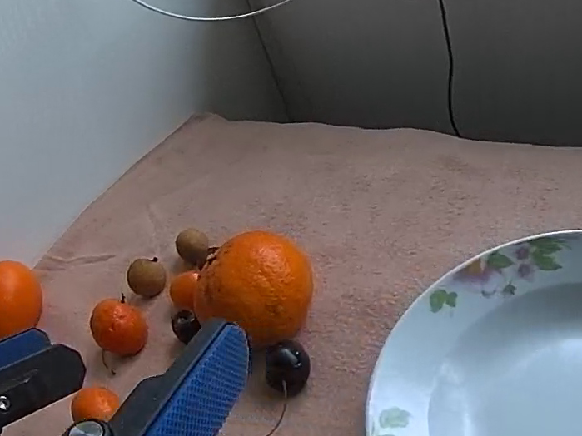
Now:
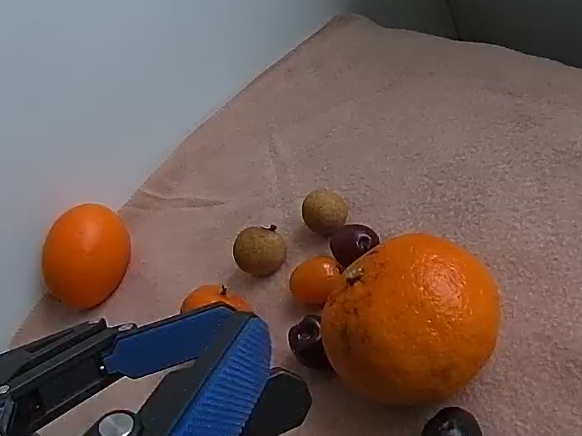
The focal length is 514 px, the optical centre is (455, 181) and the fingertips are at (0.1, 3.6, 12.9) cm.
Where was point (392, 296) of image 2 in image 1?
[235, 259]
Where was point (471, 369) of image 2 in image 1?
[295, 309]
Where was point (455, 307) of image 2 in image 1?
[276, 262]
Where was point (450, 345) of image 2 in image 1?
[275, 287]
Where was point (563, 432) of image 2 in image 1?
[366, 351]
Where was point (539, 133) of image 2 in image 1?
[342, 174]
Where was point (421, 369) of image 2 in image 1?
[258, 304]
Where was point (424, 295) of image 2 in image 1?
[255, 255]
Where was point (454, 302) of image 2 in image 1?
[275, 259]
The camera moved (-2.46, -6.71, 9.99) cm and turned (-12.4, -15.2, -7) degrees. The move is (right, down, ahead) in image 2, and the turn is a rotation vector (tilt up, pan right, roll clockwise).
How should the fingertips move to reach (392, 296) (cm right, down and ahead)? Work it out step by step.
Same point in image 1: (235, 259)
Lens distortion: noticeable, but triangulation still works here
Corrected for the turn = (235, 259) rotated by (12.4, 15.2, 7) degrees = (383, 128)
Shift in y = 128 − 296 = -168 px
Pixels from centre = 128 − 181 = -53 px
Depth = (focal length × move down − pixels from centre × move ahead) / shift = (514 × (-6.71) − (-53) × 9.99) / (-168) = (-3448.94 − (-529.47)) / (-168) = -2919.47 / (-168) = 17.4 cm
Right of the camera = (x − centre x) × depth / focal length = (392 − 455) × 17.4 / 514 = -2.1 cm
Down from the camera = (y − centre y) × depth / focal length = (296 − 181) × 17.4 / 514 = 3.9 cm
Offset = (right, down, depth) − fingertips = (-2.1, 3.9, 17.4) − (0.1, 3.6, 12.9) = (-2.2, 0.3, 4.5) cm
Between the fingers? no
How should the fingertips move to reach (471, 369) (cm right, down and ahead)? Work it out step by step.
Same point in image 1: (295, 309)
Lens distortion: small
Corrected for the turn = (295, 309) rotated by (12.4, 15.2, 7) degrees = (432, 181)
Shift in y = 181 − 369 = -188 px
Pixels from centre = 181 − 181 = 0 px
Depth = (focal length × move down − pixels from centre × move ahead) / shift = (514 × (-6.71) − 0 × 9.99) / (-188) = (-3448.94 − 0) / (-188) = -3448.94 / (-188) = 18.3 cm
Right of the camera ≈ 0.6 cm
Down from the camera ≈ 7.1 cm
Offset = (right, down, depth) − fingertips = (0.6, 7.1, 18.3) − (0.1, 3.6, 12.9) = (0.5, 3.5, 5.4) cm
Between the fingers? no
